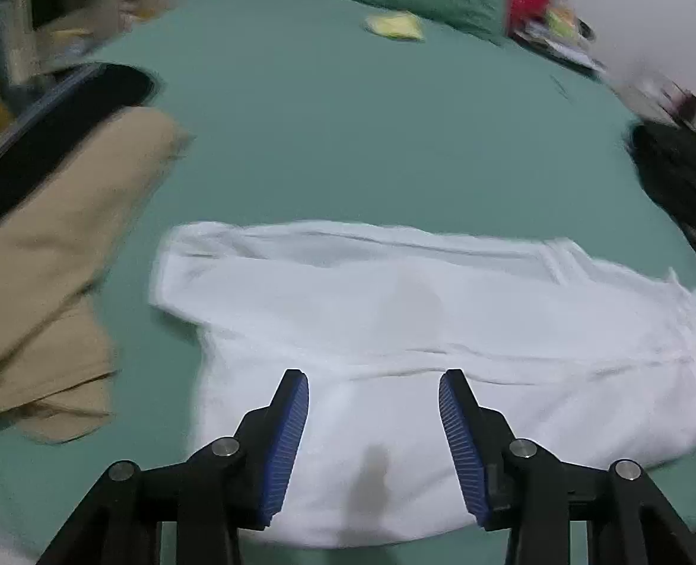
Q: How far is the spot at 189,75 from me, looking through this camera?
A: About 16.6 inches from the camera.
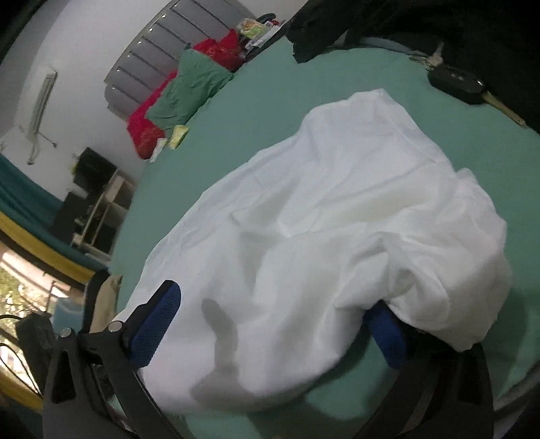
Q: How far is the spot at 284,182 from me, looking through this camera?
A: About 7.0 inches from the camera.
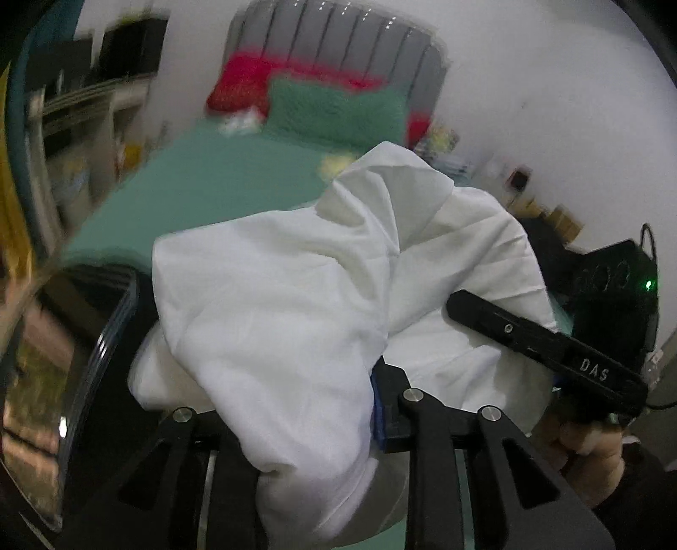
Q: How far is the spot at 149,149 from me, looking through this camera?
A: About 50.5 inches from the camera.
